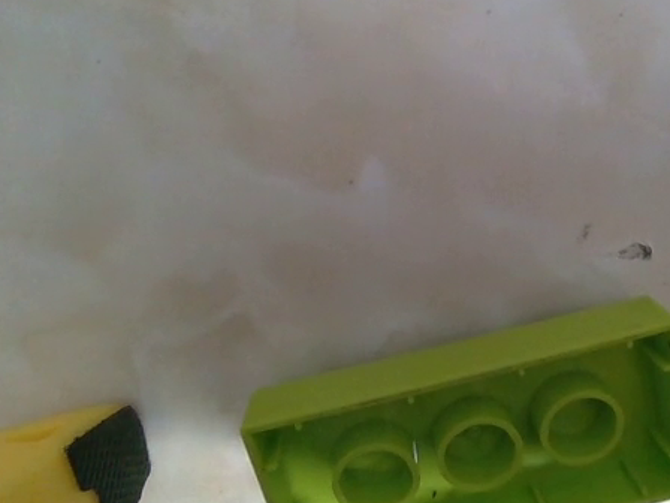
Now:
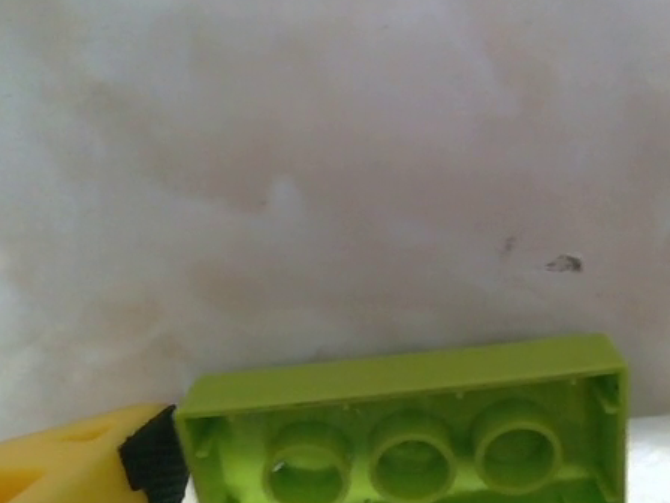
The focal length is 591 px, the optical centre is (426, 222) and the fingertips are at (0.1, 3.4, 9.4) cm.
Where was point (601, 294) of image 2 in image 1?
[668, 282]
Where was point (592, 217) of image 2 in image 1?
[664, 207]
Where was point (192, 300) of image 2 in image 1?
[269, 280]
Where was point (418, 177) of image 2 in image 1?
[505, 161]
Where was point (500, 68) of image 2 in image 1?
[591, 57]
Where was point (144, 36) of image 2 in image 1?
[246, 7]
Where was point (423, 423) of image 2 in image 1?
[486, 406]
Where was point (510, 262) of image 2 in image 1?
[586, 249]
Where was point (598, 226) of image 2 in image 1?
[669, 216]
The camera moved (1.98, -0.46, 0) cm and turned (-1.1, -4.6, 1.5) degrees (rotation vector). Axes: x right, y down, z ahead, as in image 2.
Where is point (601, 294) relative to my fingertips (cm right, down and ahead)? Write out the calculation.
Match in image 1: (668, 282)
Lens distortion: small
Without the rotation = (668, 282) rotated by (1.1, 4.6, -1.5) degrees = (726, 265)
Shift in x = 726 - 601 = 125 px
Pixels from centre = 726 - 426 = 300 px
Depth = (focal length · move right - pixels from centre · move ahead) / shift = (591 · 1.98 - 300 · 0) / 125 = (1170.18 - 0) / 125 = 1170.18 / 125 = 9.4 cm
Right of the camera = (x - centre x) · depth / focal length = (601 - 426) · 9.4 / 591 = 2.8 cm
Down from the camera = (y - centre y) · depth / focal length = (294 - 222) · 9.4 / 591 = 1.1 cm
Offset = (right, down, depth) - fingertips = (2.8, 1.1, 9.4) - (0.1, 3.4, 9.4) = (2.7, -2.3, 0.0) cm
Is that point where the fingertips would close? no
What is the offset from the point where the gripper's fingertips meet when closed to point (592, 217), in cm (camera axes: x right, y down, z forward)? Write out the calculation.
Match in image 1: (664, 207)
Lens distortion: small
Without the rotation = (664, 207) rotated by (1.1, 4.6, -1.5) degrees = (721, 188)
Shift in x = 721 - 592 = 129 px
Pixels from centre = 721 - 426 = 295 px
Depth = (focal length · move right - pixels from centre · move ahead) / shift = (591 · 1.98 - 295 · 0) / 129 = (1170.18 - 0) / 129 = 1170.18 / 129 = 9.1 cm
Right of the camera = (x - centre x) · depth / focal length = (592 - 426) · 9.1 / 591 = 2.6 cm
Down from the camera = (y - centre y) · depth / focal length = (217 - 222) · 9.1 / 591 = -0.1 cm
Offset = (right, down, depth) - fingertips = (2.6, -0.1, 9.1) - (0.1, 3.4, 9.4) = (2.5, -3.5, -0.3) cm
Is that point where the fingertips would close? no
